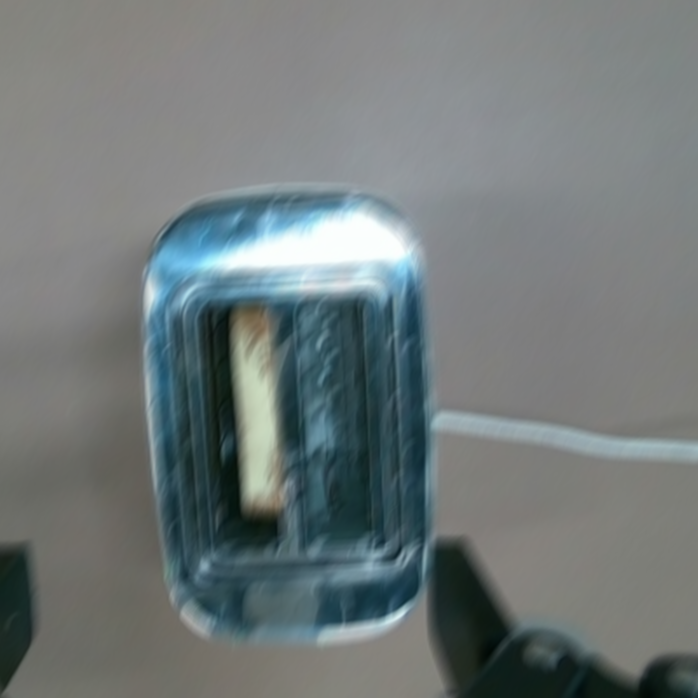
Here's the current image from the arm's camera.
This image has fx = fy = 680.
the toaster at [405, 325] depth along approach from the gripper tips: 198 millimetres
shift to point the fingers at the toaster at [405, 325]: Right by 81 millimetres; up by 29 millimetres
